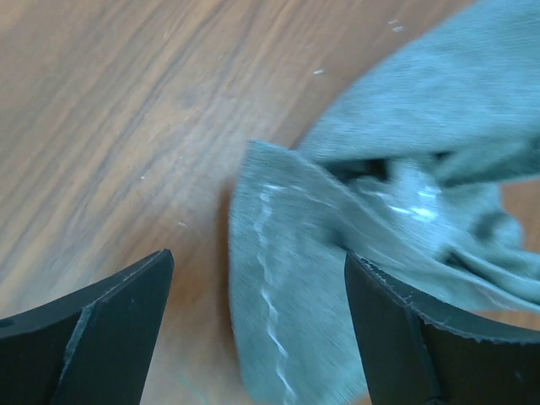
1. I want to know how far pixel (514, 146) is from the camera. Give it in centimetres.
approx. 19.6 cm
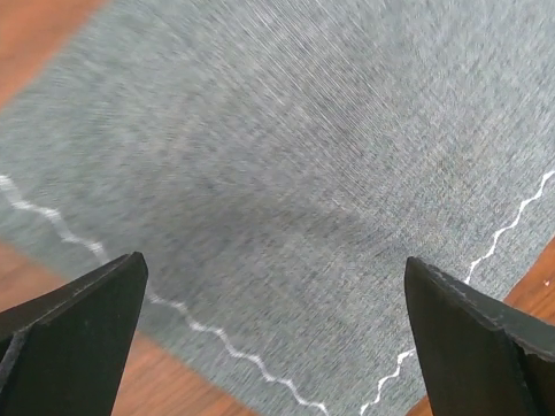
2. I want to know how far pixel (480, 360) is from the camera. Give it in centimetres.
approx. 8.9 cm
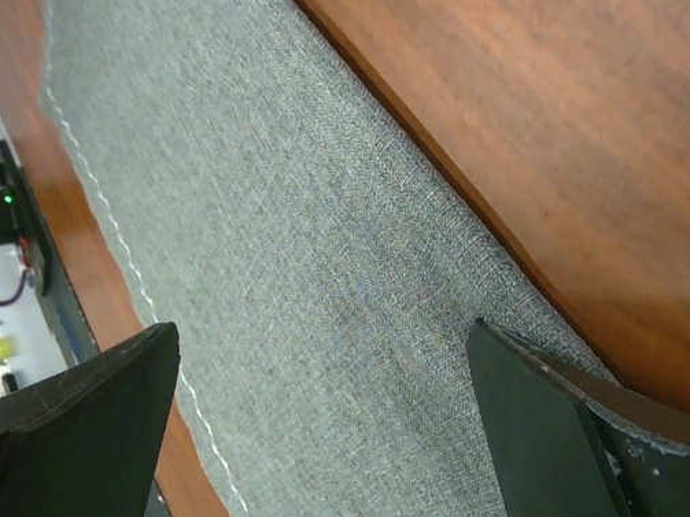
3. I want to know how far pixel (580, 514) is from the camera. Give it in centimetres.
approx. 8.7 cm
